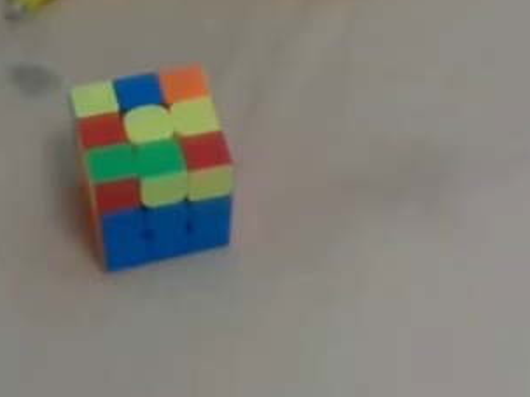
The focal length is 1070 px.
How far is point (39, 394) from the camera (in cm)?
42.6
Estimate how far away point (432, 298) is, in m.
0.445
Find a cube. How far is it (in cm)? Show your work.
Pixel: (156, 160)
Endpoints: (139, 75), (174, 255)
Size in the image = √((174 - 139)² + (255 - 75)²) = 183 px
Physical size ≈ 7.6 cm
Depth = focal length × physical size / size in the image = 1070 × 7.6 / 183 = 44.4 cm
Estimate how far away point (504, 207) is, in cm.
47.0
